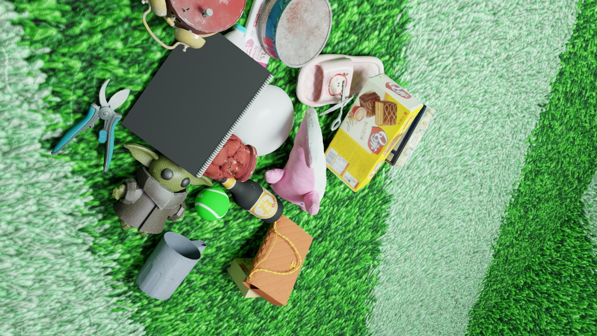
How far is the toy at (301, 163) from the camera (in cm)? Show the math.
Opposite edges: (311, 107), (311, 215)
Physical size ≈ 21.9 cm
Size in pixels = 215 - 107 = 108 px
Focal length ≈ 430 px
Distance from the camera = focal length * physical size / size in pixels = 430 * 21.9 / 108 = 87.2 cm
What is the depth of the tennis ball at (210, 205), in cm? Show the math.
Opposite edges: (194, 203), (229, 203)
Physical size ≈ 6.7 cm
Size in pixels = 229 - 194 = 35 px
Distance from the camera = focal length * physical size / size in pixels = 430 * 6.7 / 35 = 82.3 cm
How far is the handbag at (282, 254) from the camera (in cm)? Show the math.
Opposite edges: (296, 224), (262, 297)
Physical size ≈ 17.9 cm
Size in pixels = sqrt((296 - 262)^2 + (297 - 224)^2) = 81 px
Distance from the camera = focal length * physical size / size in pixels = 430 * 17.9 / 81 = 95.0 cm
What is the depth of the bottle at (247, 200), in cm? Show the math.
Opposite edges: (222, 179), (279, 218)
Physical size ≈ 14.1 cm
Size in pixels = sqrt((279 - 222)^2 + (218 - 179)^2) = 69 px
Distance from the camera = focal length * physical size / size in pixels = 430 * 14.1 / 69 = 87.9 cm
